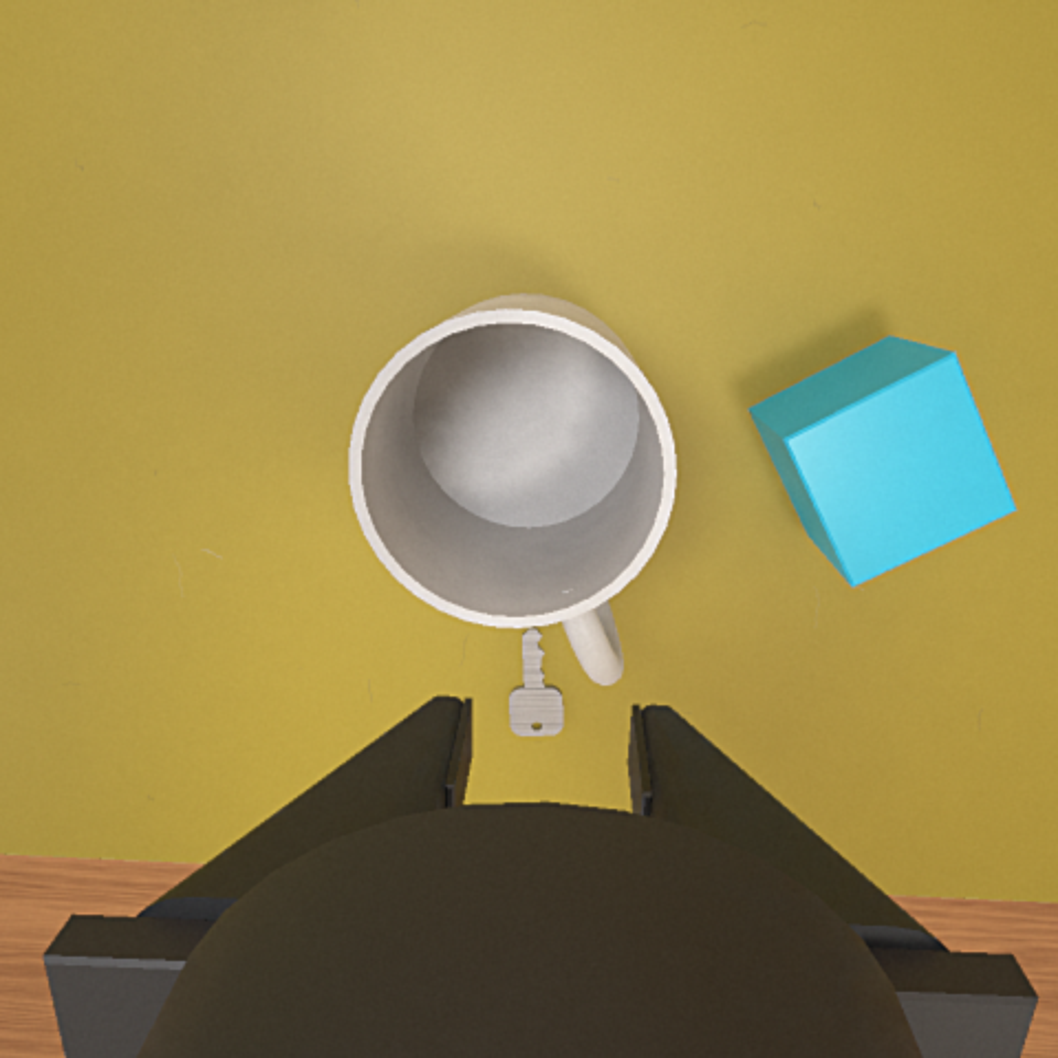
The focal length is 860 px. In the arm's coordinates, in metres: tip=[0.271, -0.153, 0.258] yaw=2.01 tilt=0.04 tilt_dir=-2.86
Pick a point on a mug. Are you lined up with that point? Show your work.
Mug: pixel (516, 470)
Going straight down, the gripper lands at: (559, 477)
Gap right in the picture ≈ -0.014 m
Gap up in the picture ≈ 0.002 m
Picture right, in the arm's axes = (cos(yaw), sin(yaw)) = (cos(2.01), sin(2.01)) = (-0.425, 0.905)
Picture up, in the arm's axes = (-sin(yaw), cos(yaw)) = (-0.905, -0.425)
Move = gap right · picture right + gap up · picture up = -0.014 · (-0.425, 0.905) + 0.002 · (-0.905, -0.425) = (0.004, -0.014) m
Target = tip + move = (0.271, -0.153) + (0.004, -0.014) = (0.275, -0.167) m
Length of the move = √(0.004² + (-0.014)²) = 0.015 m
Lined up (within 0.02 m)? 0.015 < 0.02, so yes
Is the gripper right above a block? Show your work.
Block: pixel (884, 457)
Going straight down, the gripper lands at: (559, 477)
Gap right in the picture ≈ 0.091 m
Gap up in the picture ≈ 0.021 m
Picture right, in the arm's axes = (cos(yaw), sin(yaw)) = (cos(2.01), sin(2.01)) = (-0.425, 0.905)
Picture up, in the arm's axes = (-sin(yaw), cos(yaw)) = (-0.905, -0.425)
Move = gap right · picture right + gap up · picture up = 0.091 · (-0.425, 0.905) + 0.021 · (-0.905, -0.425) = (-0.058, 0.073) m
Target = tip + move = (0.271, -0.153) + (-0.058, 0.073) = (0.213, -0.080) m
Length of the move = √((-0.058)² + 0.073²) = 0.093 m
Lined up (within 0.02 m)? 0.093 ≥ 0.02, so no
